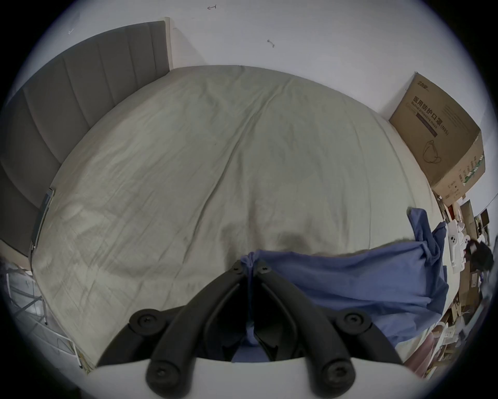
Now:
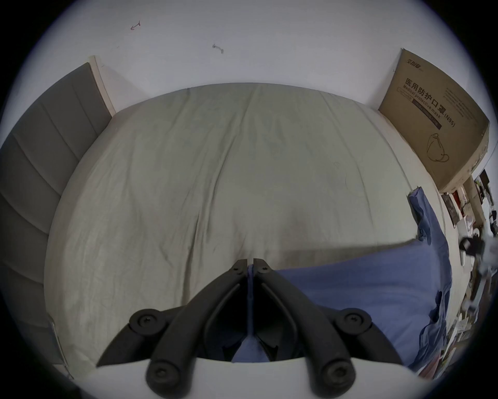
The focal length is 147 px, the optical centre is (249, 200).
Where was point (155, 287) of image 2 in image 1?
[221, 130]
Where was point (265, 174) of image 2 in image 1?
[297, 109]
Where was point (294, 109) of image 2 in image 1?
[318, 94]
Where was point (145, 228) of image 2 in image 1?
[219, 110]
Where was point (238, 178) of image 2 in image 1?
[281, 106]
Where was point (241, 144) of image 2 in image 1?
[283, 96]
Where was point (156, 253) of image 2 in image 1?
[227, 118]
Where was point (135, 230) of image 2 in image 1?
[211, 110]
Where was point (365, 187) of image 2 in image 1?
[359, 137]
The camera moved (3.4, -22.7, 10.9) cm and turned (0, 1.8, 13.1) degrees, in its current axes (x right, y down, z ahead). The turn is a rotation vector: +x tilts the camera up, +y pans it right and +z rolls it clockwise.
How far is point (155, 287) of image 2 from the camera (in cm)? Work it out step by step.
Match in image 1: (221, 130)
Lens distortion: too large to triangulate
Estimated depth ~ 14.3 cm
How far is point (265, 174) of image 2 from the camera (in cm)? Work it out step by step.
Match in image 1: (297, 109)
Lens distortion: too large to triangulate
Estimated depth ~ 23.5 cm
